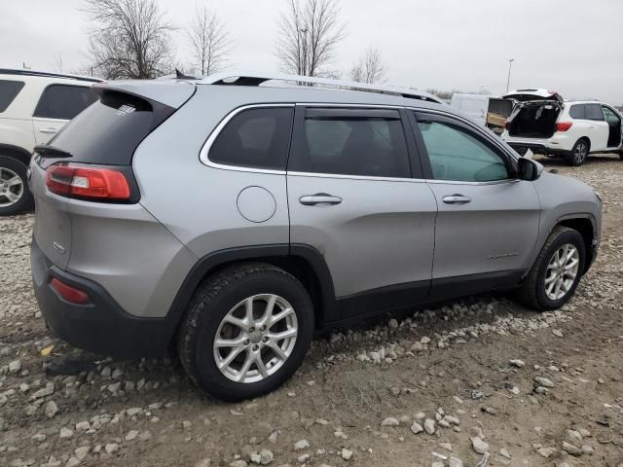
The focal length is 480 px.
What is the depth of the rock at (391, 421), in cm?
254.6
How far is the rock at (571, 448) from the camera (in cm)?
239.8
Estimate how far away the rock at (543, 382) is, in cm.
297.3
